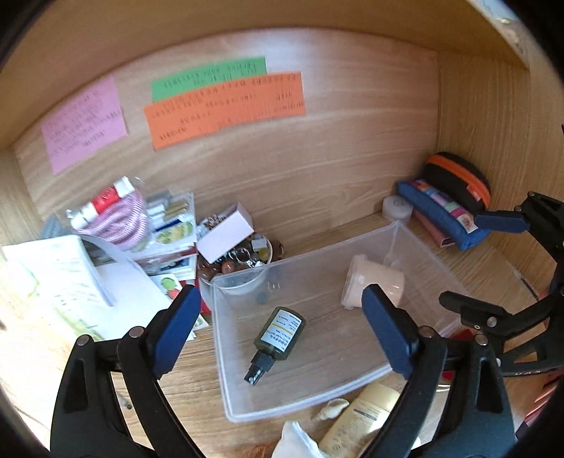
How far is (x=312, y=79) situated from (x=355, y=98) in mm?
78

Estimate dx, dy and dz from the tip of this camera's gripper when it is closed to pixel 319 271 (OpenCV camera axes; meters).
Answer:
(0.048, 0.020, 0.139)

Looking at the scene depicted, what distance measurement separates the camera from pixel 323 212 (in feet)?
1.220

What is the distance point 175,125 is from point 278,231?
22.8 cm

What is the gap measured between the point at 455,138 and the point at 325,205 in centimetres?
31.9

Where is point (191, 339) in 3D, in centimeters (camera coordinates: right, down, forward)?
(-12.0, 14.9, 24.6)

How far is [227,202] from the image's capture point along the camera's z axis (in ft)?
1.000

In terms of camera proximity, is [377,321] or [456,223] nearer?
[377,321]

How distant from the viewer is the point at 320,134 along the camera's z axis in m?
0.293

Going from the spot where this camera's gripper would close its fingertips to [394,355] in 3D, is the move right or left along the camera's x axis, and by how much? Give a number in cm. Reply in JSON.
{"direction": "right", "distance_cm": 4.5}

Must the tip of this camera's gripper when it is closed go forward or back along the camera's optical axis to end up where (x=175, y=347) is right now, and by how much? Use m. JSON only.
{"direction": "back", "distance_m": 0.056}

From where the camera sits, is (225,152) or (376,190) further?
(376,190)

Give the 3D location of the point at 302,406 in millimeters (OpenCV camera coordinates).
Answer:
(16, 133, 121)

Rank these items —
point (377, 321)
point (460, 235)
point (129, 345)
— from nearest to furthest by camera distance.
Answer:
point (129, 345) → point (377, 321) → point (460, 235)

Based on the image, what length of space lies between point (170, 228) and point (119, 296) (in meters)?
0.100

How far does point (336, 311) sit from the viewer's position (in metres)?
0.259

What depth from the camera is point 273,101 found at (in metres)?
0.246

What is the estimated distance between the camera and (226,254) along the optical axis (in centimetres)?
27.2

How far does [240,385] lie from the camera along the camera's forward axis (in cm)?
17.2

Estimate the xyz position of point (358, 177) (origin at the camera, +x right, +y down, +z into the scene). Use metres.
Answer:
(0.134, -0.089, 0.357)

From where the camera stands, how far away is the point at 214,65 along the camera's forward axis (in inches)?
7.66

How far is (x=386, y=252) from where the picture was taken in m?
0.293

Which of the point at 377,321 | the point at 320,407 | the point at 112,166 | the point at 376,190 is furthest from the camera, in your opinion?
the point at 376,190

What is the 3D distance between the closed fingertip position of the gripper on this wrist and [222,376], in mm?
101

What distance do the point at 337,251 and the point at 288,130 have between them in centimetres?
17.3

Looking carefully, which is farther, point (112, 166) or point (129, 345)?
point (112, 166)

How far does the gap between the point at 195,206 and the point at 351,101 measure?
0.278 metres
